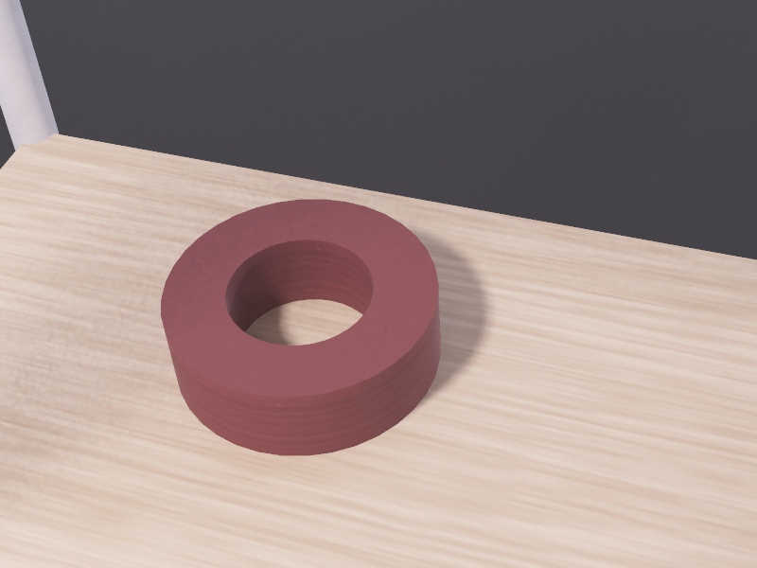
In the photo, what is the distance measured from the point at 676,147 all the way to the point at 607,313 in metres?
0.558

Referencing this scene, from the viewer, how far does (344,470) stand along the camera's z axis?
0.871 feet

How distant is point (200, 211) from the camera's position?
32.6 cm

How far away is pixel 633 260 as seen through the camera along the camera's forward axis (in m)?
0.304

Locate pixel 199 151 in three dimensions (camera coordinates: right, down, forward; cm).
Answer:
(-11.8, -8.7, 85.0)

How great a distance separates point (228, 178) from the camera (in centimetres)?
33.5

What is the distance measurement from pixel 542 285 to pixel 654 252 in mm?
29

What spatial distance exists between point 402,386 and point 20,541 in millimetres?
83

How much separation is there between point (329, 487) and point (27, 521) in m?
0.062

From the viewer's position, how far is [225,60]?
0.924 metres

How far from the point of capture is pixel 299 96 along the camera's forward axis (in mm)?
888

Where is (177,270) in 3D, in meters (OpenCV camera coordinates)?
(-0.044, -0.003, 0.283)

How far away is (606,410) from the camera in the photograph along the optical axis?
0.273 metres

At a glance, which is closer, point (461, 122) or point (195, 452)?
point (195, 452)

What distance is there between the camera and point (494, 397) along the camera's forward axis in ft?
0.909

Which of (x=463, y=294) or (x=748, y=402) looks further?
(x=463, y=294)

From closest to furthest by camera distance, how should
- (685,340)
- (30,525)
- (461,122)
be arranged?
(30,525), (685,340), (461,122)

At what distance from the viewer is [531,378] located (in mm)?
280

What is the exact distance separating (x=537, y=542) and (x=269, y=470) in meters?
0.057

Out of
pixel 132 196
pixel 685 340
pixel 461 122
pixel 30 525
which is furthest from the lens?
pixel 461 122

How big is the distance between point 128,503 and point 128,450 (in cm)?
1.4

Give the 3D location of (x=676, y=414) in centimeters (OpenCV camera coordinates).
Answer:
(6.3, 2.7, 27.1)
